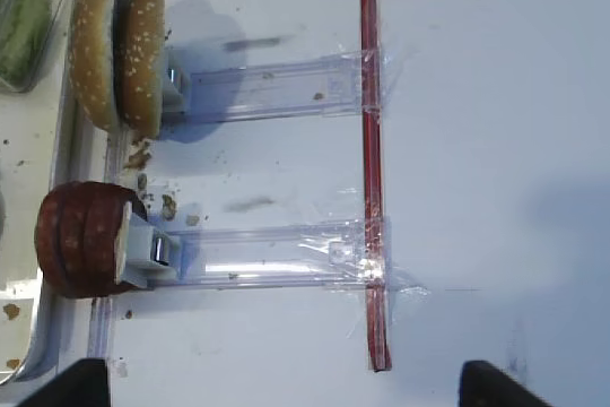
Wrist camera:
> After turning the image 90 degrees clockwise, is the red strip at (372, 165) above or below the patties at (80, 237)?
Below
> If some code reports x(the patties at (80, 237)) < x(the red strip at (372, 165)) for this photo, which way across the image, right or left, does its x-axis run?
Right
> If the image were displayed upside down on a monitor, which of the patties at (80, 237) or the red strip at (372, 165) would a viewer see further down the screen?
The red strip
